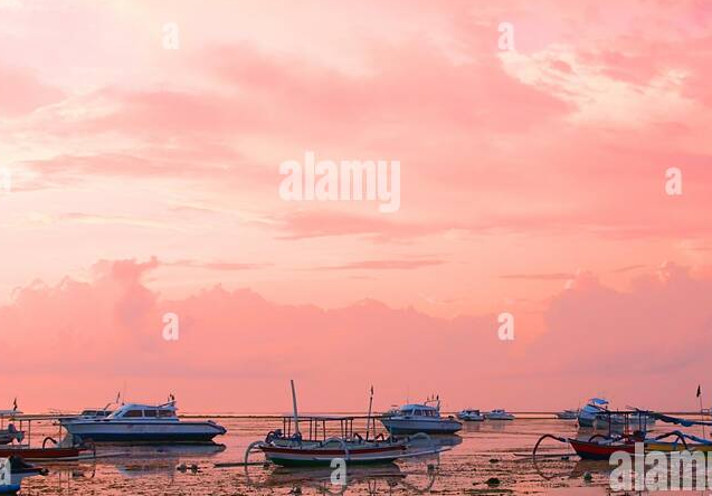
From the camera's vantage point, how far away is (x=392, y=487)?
56256 mm

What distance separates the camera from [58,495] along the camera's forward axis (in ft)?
169

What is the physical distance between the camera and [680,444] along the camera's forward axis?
74566mm

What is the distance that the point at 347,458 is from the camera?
68608mm

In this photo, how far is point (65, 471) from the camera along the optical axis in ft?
230

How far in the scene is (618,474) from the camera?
217 ft

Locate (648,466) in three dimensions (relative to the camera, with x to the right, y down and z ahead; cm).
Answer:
(1864, 1391, 7097)

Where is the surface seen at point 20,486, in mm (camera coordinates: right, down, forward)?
(-16842, 11971, 55444)

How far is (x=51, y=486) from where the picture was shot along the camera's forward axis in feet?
187

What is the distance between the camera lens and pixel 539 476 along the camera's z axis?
64.8 metres

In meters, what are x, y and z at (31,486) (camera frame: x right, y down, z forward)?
(-16.76, 12.32, 57.08)

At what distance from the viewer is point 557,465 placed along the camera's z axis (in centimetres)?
7610
